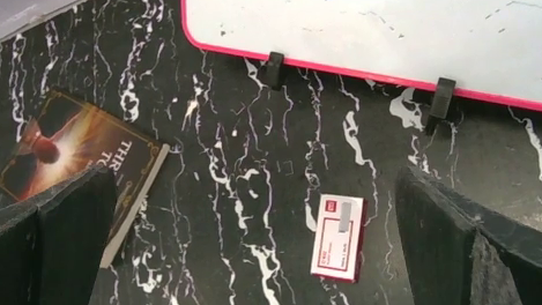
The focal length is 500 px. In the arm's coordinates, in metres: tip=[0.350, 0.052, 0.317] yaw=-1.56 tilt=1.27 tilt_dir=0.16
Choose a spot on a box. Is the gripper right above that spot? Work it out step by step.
Box: at (340, 209)
Where the gripper would land: (423, 258)
Gap right in the image: about -0.065 m
Gap up in the image: about 0.044 m
Image right, in the arm's axes = (cos(yaw), sin(yaw)) = (cos(-1.56), sin(-1.56)) = (0.011, -1.000)
Image up, in the arm's axes = (-sin(yaw), cos(yaw)) = (1.000, 0.011)
Move = gap right * image right + gap up * image up = -0.065 * (0.011, -1.000) + 0.044 * (1.000, 0.011) = (0.043, 0.065) m
Goal = tip + move = (0.350, 0.052) + (0.043, 0.065) = (0.393, 0.117) m
Length of the move = sqrt(0.043^2 + 0.065^2) = 0.078 m
Lined up (within 0.02 m)? 0.078 >= 0.02, so no
